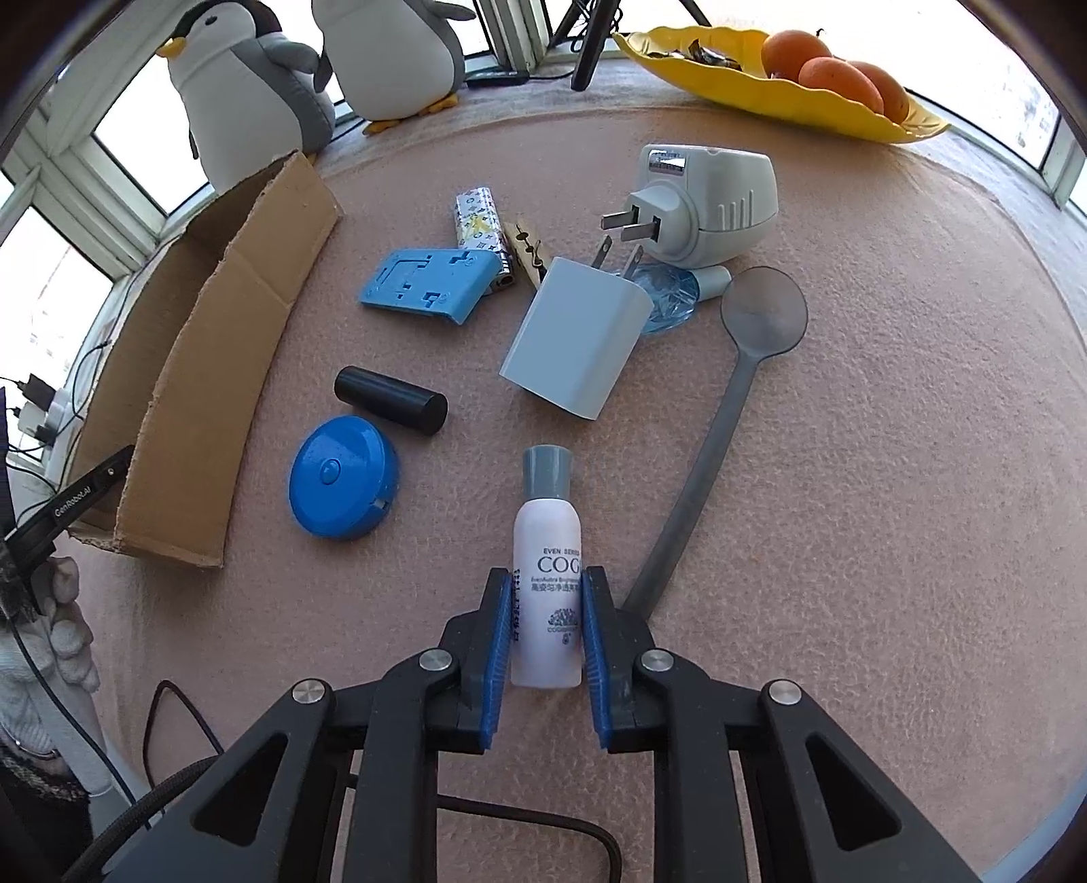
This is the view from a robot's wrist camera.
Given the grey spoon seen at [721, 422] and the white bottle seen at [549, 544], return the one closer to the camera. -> I'd say the white bottle.
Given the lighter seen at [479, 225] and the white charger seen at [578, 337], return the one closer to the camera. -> I'd say the white charger.
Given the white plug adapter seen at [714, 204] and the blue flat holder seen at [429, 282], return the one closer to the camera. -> I'd say the white plug adapter.
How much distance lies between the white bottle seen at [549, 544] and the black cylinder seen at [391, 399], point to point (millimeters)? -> Best guess: 84mm.
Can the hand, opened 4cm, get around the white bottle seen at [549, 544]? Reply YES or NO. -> YES
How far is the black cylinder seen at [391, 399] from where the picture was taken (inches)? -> About 5.9in from the camera.
